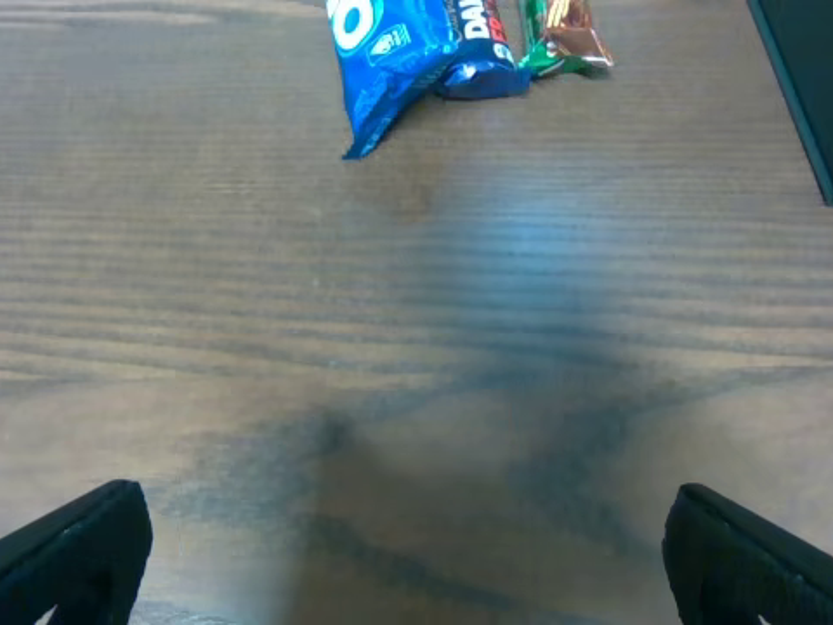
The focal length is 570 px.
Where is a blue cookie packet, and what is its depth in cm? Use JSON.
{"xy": [394, 40], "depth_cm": 19.6}
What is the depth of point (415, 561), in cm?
16.2
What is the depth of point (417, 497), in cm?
16.9
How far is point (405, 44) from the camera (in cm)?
19.5
